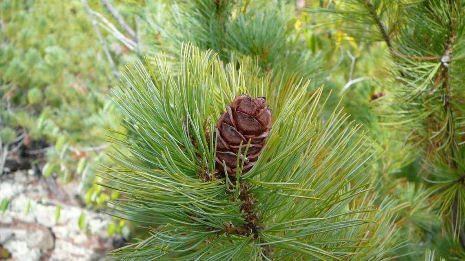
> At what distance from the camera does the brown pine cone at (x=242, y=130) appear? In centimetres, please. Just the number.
29.0
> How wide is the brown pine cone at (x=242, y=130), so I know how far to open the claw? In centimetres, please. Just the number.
2.9
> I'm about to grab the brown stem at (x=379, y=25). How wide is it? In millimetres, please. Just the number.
5
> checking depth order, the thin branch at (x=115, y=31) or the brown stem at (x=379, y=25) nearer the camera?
brown stem
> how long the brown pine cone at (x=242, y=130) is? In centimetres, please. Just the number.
4.5
